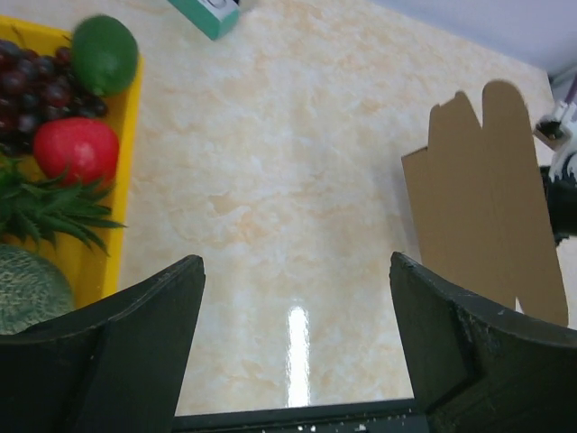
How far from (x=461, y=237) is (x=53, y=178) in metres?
0.428

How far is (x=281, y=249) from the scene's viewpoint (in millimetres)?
465

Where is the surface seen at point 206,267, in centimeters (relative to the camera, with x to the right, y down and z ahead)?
(-10.4, 6.0, 42.2)

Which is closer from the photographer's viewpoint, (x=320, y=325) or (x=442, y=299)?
(x=442, y=299)

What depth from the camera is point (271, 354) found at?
0.422 m

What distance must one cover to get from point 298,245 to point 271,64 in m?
0.288

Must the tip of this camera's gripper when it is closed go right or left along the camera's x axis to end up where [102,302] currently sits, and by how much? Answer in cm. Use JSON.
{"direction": "left", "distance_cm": 5.2}

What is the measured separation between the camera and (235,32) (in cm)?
53.9

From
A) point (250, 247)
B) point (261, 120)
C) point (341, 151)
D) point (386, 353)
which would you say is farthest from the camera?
point (341, 151)

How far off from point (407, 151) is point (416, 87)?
0.147 m

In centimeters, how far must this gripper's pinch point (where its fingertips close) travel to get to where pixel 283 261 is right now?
31.5

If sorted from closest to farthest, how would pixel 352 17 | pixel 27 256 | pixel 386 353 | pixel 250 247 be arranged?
pixel 27 256 < pixel 250 247 < pixel 386 353 < pixel 352 17

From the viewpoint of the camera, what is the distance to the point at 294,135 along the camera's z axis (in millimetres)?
524

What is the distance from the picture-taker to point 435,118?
39.6 cm

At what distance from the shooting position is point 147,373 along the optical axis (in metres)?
0.093

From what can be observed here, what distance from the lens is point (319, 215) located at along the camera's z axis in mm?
502

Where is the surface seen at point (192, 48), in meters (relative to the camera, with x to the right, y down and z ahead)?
(-0.144, -0.242, 0.502)

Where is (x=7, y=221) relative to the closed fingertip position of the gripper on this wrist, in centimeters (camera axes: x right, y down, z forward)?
(-23.9, -1.5, 14.2)

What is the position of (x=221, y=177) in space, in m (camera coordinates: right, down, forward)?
(-0.094, -0.052, 0.462)

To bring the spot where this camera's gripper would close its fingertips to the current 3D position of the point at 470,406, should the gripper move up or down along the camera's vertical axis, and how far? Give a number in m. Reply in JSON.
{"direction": "down", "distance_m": 0.024}

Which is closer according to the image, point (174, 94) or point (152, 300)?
point (152, 300)

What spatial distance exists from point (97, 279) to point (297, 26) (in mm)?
499

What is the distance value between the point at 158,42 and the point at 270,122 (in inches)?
7.38

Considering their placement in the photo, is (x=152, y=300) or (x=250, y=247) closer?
(x=152, y=300)

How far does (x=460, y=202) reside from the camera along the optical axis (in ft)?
1.266

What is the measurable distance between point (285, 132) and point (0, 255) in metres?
0.365

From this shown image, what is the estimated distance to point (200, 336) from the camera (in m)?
0.398
